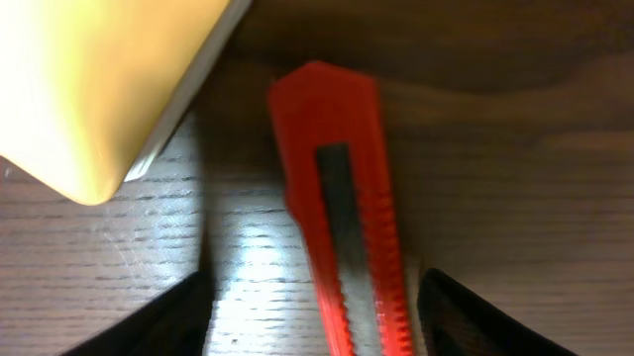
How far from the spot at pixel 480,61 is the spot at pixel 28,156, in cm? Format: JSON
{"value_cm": 10.1}

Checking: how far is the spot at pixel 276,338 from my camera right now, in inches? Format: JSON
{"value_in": 4.1}

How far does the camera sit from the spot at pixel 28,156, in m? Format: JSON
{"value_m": 0.062}

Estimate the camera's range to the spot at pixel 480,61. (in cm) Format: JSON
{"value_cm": 7.8}

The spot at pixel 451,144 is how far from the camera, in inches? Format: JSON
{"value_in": 3.3}

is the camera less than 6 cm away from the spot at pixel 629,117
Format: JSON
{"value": false}

